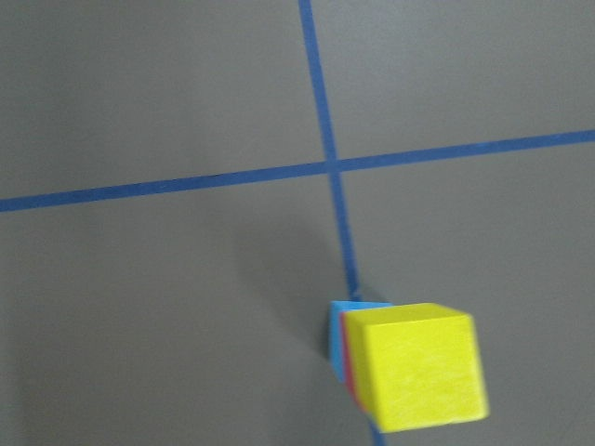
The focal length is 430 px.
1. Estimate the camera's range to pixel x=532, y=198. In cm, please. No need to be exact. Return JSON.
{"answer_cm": 35}
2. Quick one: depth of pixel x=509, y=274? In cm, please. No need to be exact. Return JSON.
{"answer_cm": 35}
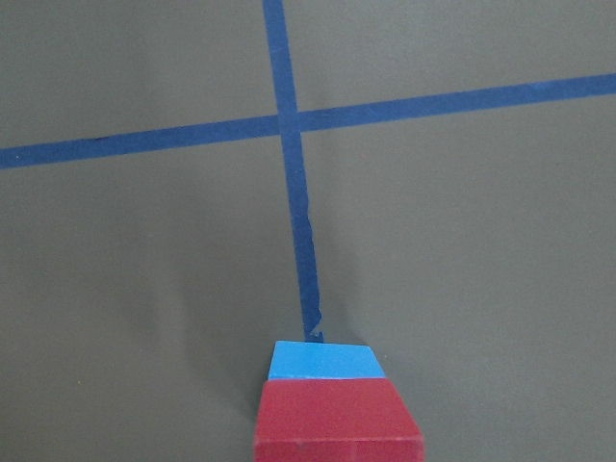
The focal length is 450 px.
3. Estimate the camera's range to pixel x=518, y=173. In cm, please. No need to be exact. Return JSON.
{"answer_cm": 23}
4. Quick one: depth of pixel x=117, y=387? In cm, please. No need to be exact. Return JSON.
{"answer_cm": 23}
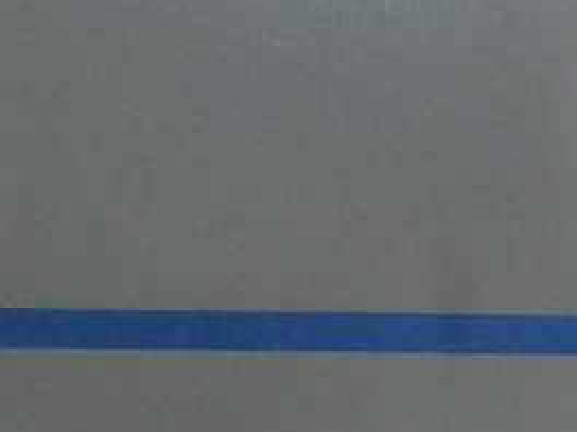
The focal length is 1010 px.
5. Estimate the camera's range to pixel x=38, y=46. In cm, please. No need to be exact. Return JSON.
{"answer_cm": 26}
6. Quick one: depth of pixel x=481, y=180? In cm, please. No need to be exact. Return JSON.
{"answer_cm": 26}
